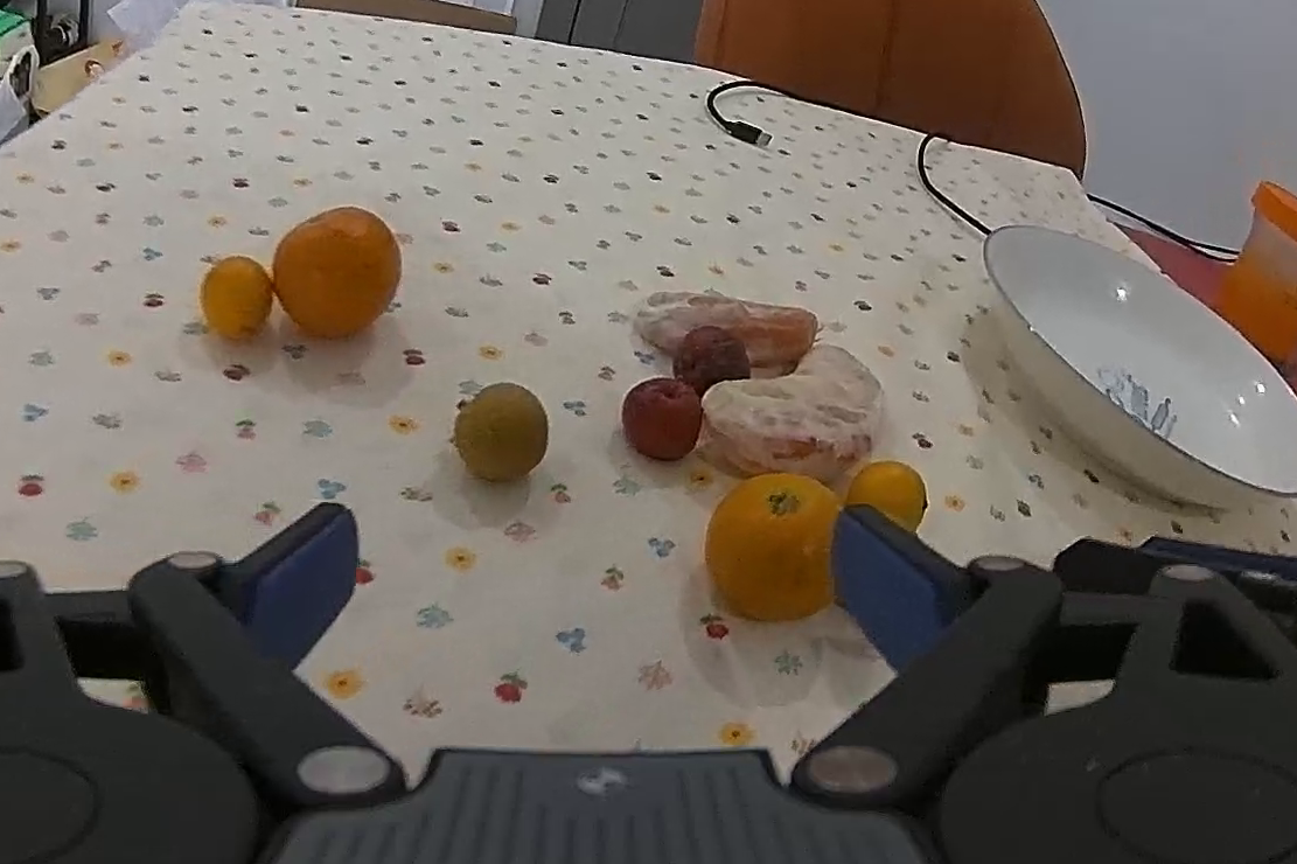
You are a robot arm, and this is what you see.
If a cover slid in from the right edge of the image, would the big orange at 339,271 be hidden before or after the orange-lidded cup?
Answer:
after
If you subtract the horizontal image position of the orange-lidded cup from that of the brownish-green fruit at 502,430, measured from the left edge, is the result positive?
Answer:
no
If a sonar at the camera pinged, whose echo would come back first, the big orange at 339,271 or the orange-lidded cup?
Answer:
the big orange
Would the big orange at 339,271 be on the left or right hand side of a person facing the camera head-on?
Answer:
right
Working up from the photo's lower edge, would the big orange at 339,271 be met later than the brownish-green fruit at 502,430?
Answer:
yes
